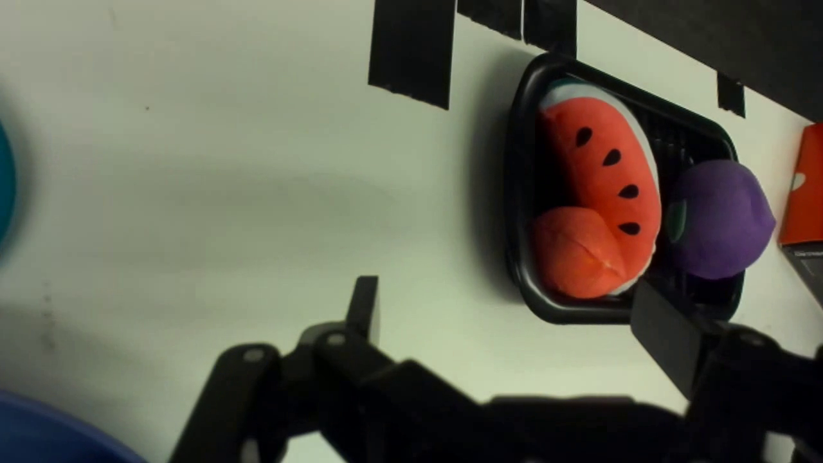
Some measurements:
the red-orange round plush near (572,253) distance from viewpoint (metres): 0.247
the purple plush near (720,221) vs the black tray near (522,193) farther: purple plush
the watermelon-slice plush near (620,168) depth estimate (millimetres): 259
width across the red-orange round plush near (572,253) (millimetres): 43
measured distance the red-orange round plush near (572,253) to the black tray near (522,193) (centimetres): 4.1
